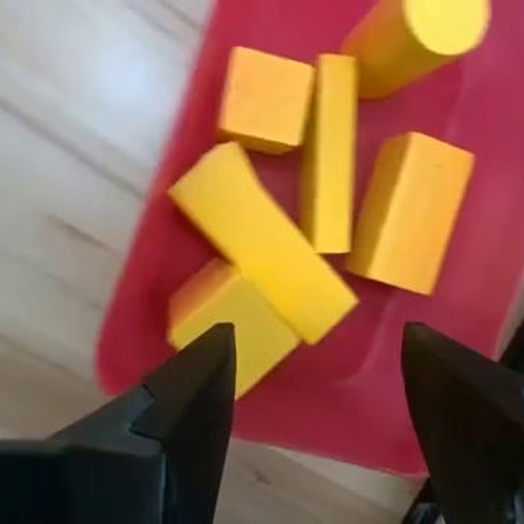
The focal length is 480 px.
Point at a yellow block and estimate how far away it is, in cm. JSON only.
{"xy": [221, 197], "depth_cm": 15.7}
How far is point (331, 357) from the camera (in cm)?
21.7
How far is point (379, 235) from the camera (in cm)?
18.6
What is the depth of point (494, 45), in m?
0.21
